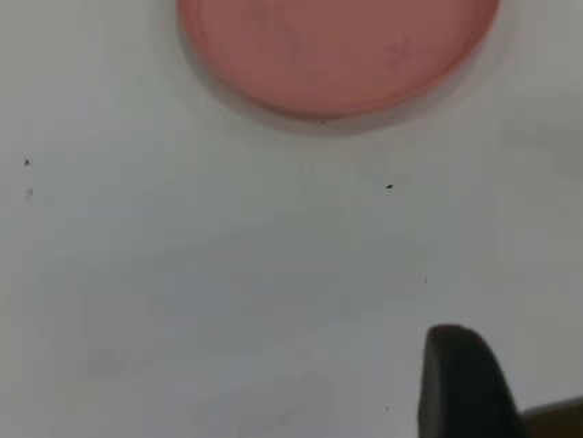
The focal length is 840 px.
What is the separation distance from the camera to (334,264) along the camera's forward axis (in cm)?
45.3

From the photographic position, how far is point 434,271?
0.450 metres

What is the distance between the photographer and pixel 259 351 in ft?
1.425

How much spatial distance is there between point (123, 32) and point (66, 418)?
24.0 cm

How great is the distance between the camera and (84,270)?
45.6 centimetres

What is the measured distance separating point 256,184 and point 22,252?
0.135m

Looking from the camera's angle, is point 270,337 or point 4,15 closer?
point 270,337

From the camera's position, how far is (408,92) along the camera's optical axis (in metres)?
0.493

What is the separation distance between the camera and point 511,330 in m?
0.436

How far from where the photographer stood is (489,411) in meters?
0.100

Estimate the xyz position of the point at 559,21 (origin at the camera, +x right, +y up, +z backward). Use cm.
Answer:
(16.2, 12.0, -51.5)

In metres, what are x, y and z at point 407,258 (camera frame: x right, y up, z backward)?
(0.062, -0.021, -0.453)

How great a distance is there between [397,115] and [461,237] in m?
0.084

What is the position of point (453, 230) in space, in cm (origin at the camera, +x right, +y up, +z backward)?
(8.8, -0.6, -46.0)

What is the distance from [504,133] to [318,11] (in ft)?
0.450

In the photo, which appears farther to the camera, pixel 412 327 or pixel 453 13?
pixel 453 13

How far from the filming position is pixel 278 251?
1.501ft

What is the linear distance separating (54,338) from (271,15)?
235mm

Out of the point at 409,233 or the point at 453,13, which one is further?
the point at 453,13

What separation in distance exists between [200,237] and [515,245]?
170 mm

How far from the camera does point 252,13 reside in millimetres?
522
